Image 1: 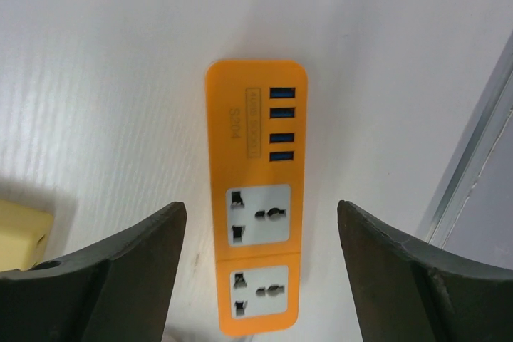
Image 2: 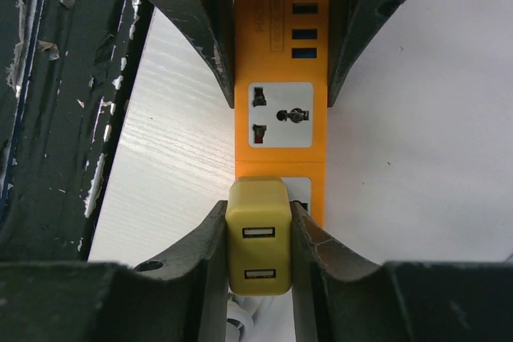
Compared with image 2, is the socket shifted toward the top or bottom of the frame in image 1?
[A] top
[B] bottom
[B] bottom
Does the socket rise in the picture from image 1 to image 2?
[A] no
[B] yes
[B] yes
